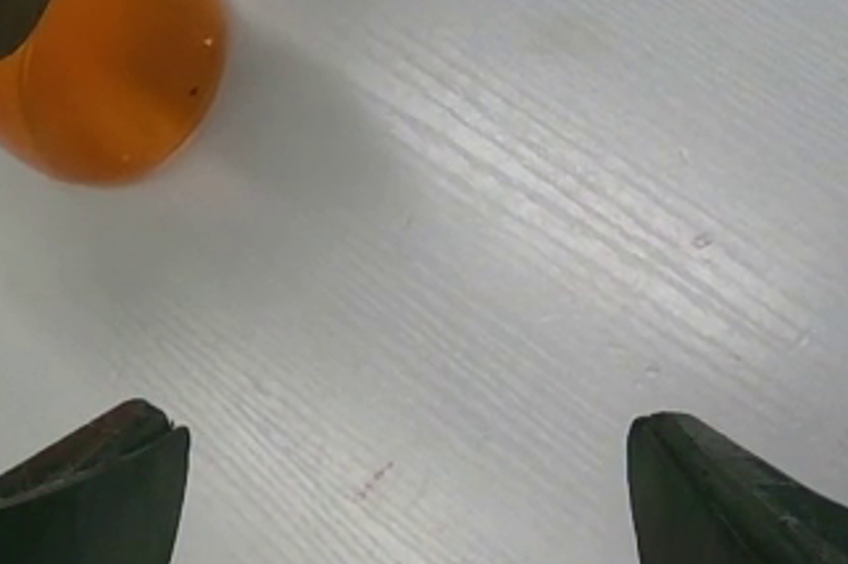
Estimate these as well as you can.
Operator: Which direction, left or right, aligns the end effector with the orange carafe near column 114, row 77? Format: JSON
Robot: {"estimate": "left"}
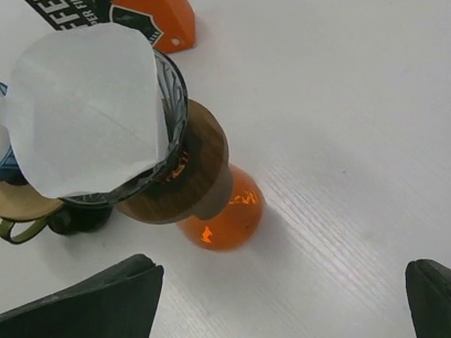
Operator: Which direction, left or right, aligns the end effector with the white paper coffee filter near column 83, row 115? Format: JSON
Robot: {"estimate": "left"}
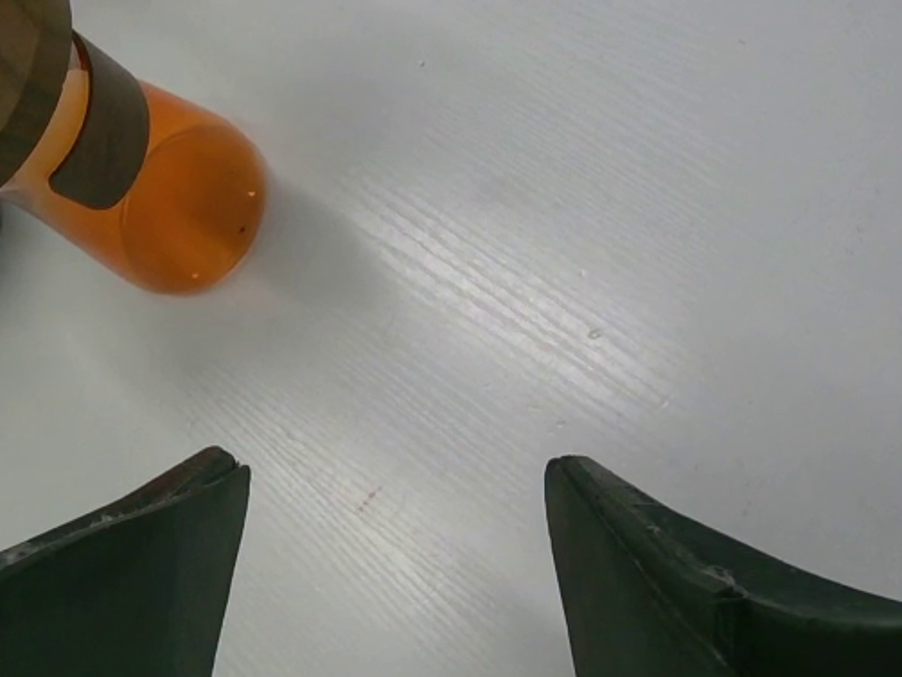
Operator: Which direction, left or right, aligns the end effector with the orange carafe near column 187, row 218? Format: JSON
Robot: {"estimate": "left"}
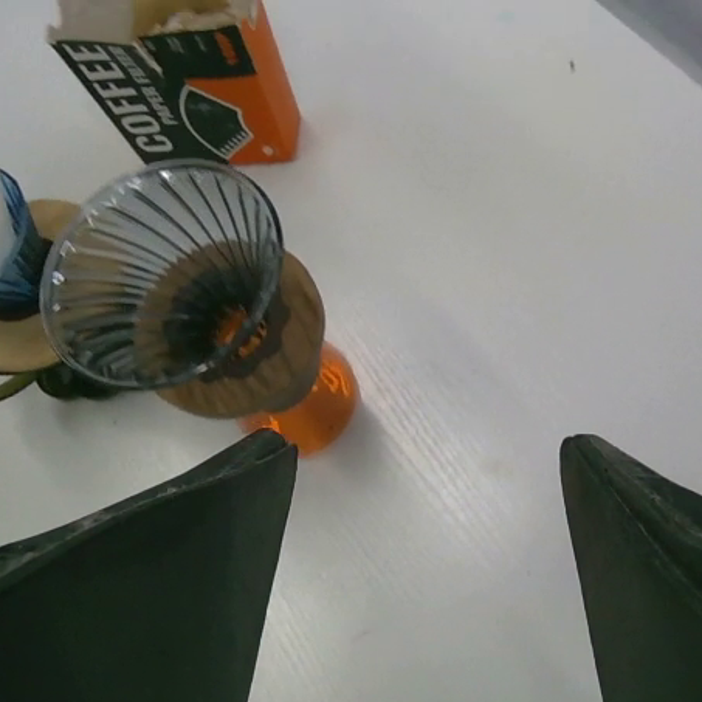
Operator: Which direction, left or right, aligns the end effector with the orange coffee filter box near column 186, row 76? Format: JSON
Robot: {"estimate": "left"}
